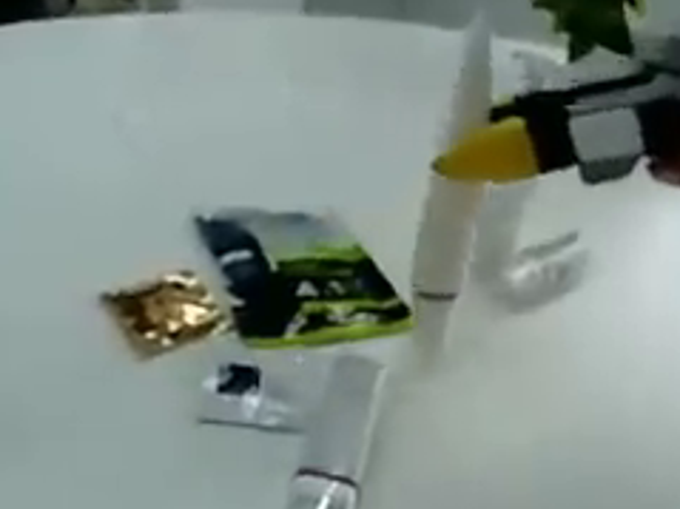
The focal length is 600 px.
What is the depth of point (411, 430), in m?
0.307
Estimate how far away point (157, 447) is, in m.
0.279
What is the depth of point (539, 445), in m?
0.307
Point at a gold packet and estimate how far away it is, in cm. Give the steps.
Pixel: (166, 314)
Edge pixels: (120, 327), (214, 296)
Apparent span = √((214 - 120)² + (327 - 296)²) = 99 px
Physical span ≈ 6.2 cm
Distance = focal length · physical span / apparent span = 600 · 6.2 / 99 = 37.6 cm
